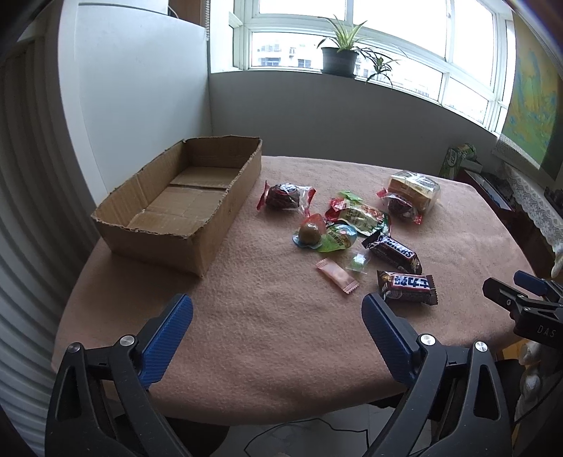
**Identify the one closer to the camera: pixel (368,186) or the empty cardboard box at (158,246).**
The empty cardboard box at (158,246).

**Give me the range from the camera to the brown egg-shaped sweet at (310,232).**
24.6 cm.

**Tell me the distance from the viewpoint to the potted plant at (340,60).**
57.9 cm.

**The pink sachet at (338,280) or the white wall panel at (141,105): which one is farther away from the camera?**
The white wall panel.

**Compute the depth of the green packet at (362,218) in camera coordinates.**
28.0 cm.

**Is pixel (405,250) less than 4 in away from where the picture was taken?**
Nope.

